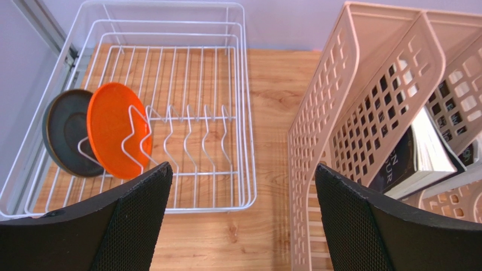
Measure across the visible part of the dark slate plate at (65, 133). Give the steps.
Actual size ≈ 12.6 cm
Edges: (64, 91), (76, 176)
Apparent size = sqrt((76 - 64)^2 + (176 - 91)^2) = 86 px
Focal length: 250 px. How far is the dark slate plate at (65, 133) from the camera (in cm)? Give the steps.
Distance from the camera = focal length * actual size / apparent size = 250 * 12.6 / 86 = 36.6 cm
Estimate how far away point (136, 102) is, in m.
0.42
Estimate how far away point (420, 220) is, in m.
0.07
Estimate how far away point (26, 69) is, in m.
0.47
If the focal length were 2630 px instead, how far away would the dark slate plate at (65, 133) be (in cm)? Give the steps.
Distance from the camera = focal length * actual size / apparent size = 2630 * 12.6 / 86 = 385.3 cm
